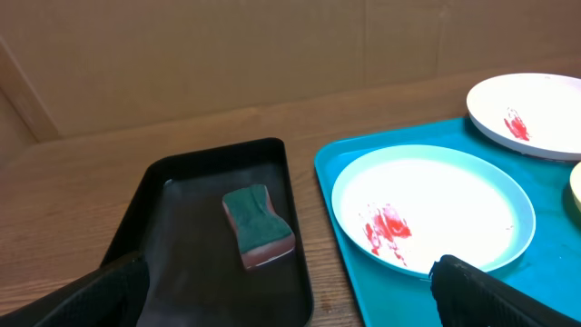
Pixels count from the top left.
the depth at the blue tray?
23.9 centimeters
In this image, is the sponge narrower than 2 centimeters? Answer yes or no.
No
